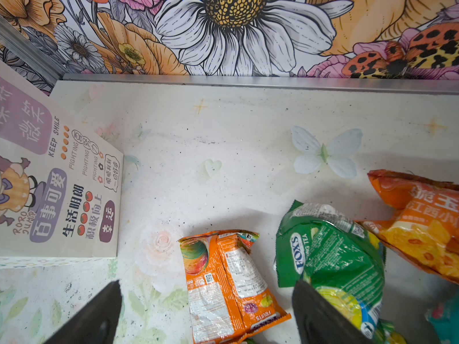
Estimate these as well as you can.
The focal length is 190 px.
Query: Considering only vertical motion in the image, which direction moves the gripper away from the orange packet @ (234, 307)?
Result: up
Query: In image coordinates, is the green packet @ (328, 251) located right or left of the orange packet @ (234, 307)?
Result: right
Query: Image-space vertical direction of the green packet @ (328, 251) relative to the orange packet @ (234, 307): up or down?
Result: up
